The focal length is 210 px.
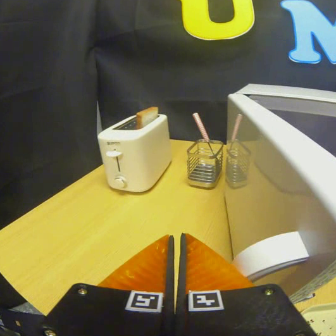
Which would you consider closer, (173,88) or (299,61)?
(299,61)

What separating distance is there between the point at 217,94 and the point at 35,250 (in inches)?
30.86

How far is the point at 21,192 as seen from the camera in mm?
671

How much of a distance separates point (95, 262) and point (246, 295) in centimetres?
32.2

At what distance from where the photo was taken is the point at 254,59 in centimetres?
58.1

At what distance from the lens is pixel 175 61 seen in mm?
708

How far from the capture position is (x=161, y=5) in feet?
1.964

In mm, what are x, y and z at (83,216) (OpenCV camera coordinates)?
(-192, 129, 435)

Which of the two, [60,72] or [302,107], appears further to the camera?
[60,72]

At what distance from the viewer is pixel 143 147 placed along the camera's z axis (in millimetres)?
439

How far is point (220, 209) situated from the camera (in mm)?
414

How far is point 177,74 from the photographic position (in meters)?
0.732

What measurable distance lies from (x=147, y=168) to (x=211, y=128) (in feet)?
1.374

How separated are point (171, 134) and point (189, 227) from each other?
0.580 meters

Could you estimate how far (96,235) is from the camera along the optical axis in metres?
0.376

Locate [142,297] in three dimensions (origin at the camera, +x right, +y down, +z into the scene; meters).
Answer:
(-0.011, 0.062, 0.070)

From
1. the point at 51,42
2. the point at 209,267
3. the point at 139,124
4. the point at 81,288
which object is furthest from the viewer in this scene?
the point at 51,42
